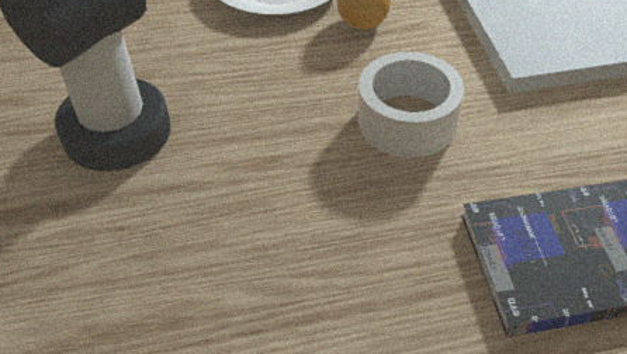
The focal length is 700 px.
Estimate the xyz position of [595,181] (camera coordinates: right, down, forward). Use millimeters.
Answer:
(267, 5, 647)

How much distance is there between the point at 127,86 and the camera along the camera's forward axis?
2.110 ft

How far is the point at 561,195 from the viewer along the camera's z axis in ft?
2.022

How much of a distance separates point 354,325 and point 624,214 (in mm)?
258

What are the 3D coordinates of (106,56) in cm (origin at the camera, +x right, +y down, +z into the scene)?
(-17.3, -10.1, 60.6)

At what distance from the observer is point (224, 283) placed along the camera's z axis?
590 mm

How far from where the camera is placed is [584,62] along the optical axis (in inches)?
28.70

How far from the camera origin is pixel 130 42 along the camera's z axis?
802 millimetres

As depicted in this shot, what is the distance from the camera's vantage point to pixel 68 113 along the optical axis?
679 mm

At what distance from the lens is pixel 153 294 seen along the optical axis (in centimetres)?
58.6

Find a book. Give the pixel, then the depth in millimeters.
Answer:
(585, 256), 573 millimeters

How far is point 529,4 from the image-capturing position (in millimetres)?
799
